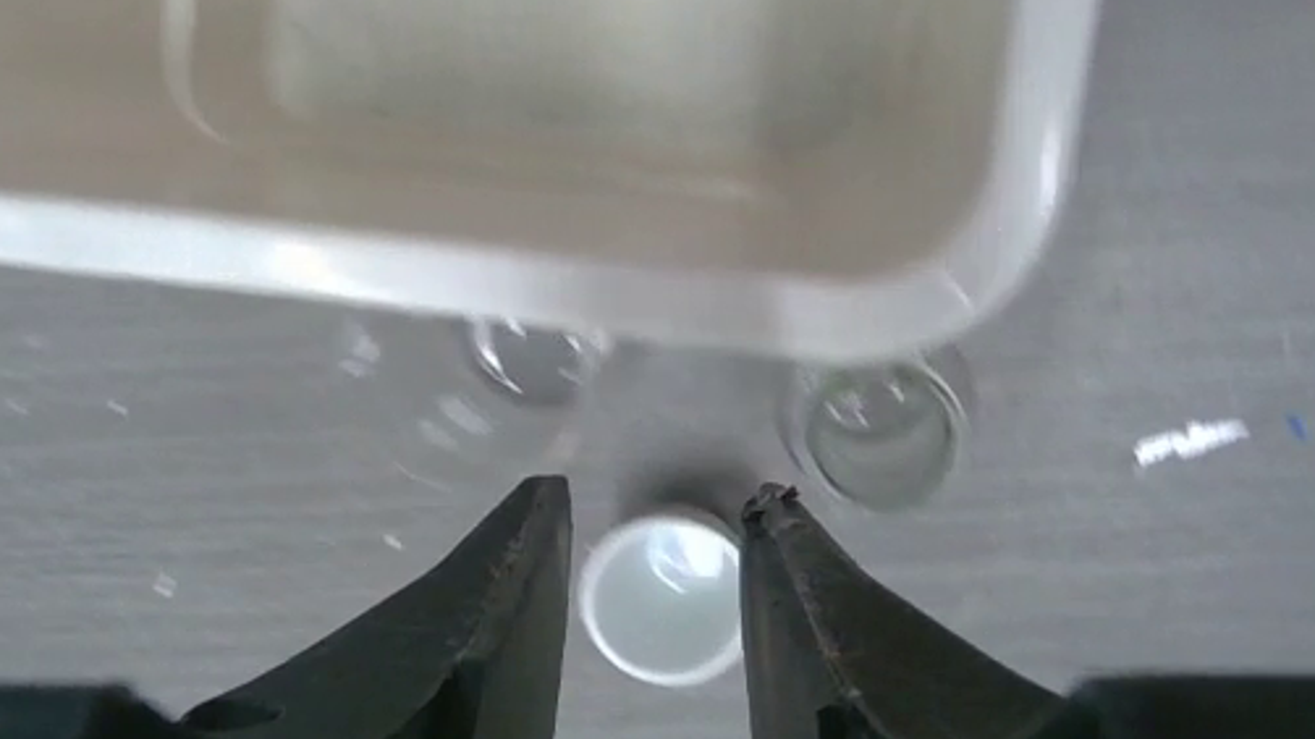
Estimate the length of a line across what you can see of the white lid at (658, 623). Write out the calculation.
Physical size ≈ 4.7 cm
Edges: (658, 512), (658, 685)
Size in the image = 685 - 512 = 173 px
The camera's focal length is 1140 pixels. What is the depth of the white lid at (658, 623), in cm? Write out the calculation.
Distance from the camera = focal length · physical size / size in the image = 1140 · 4.7 / 173 = 31.0 cm
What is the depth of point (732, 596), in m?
0.291
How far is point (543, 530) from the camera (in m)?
0.123
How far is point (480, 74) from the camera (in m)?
0.310
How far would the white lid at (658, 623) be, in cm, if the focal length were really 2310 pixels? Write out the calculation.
Distance from the camera = focal length · physical size / size in the image = 2310 · 4.7 / 173 = 62.8 cm
